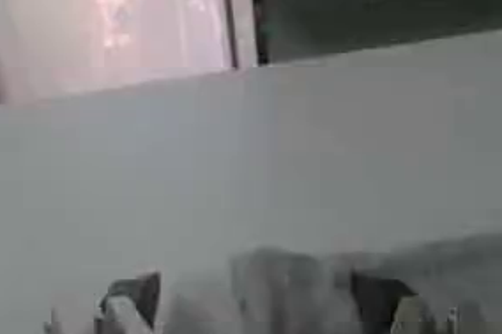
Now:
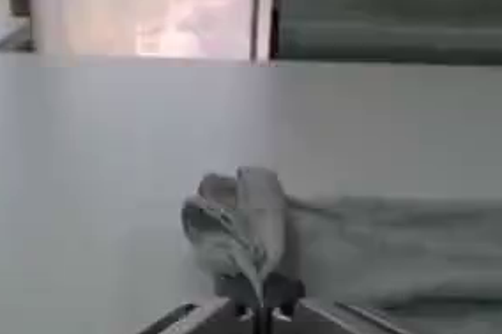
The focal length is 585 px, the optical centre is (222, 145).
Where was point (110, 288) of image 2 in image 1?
out of view
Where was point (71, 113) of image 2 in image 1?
out of view
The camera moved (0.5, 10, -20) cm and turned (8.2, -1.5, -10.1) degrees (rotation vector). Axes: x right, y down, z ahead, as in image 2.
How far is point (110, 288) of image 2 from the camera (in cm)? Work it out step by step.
In image 1: out of view, so can't triangulate
Depth ≈ 24.9 cm
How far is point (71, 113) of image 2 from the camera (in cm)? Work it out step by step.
In image 1: out of view, so can't triangulate
Depth ≈ 45.4 cm
